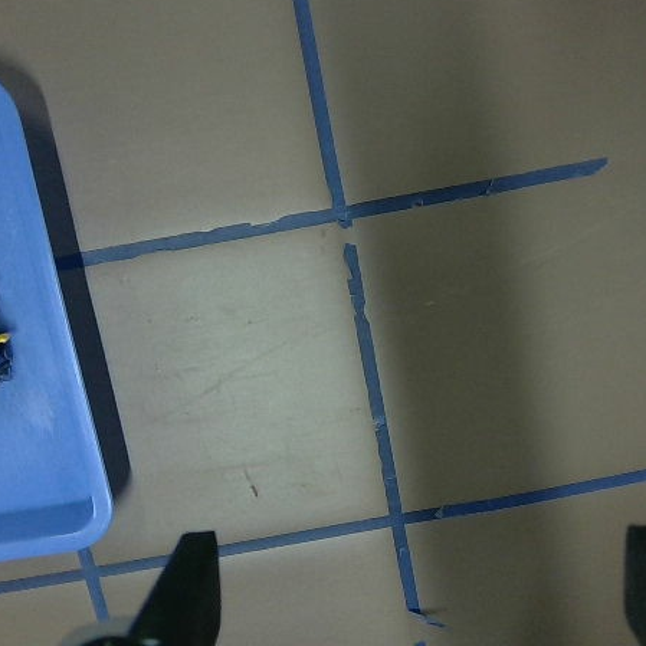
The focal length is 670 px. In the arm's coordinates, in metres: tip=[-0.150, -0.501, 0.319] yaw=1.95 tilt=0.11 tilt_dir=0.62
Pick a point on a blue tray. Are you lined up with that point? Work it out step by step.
Blue tray: at (5, 481)
Going straight down, the gripper lands at: (370, 288)
Offset right in the image ≈ -0.273 m
Offset up in the image ≈ -0.141 m
Image right, in the arm's axes = (cos(yaw), sin(yaw)) = (cos(1.95), sin(1.95)) = (-0.370, 0.929)
Image up, in the arm's axes = (-sin(yaw), cos(yaw)) = (-0.929, -0.370)
Move = offset right × image right + offset up × image up = -0.273 × (-0.370, 0.929) + (-0.141) × (-0.929, -0.370) = (0.232, -0.201) m
Target = tip + move = (-0.150, -0.501) + (0.232, -0.201) = (0.082, -0.702) m
Distance to move = √(0.232² + (-0.201)²) = 0.307 m
Lined up (within 0.02 m)? 0.307 ≥ 0.02, so no
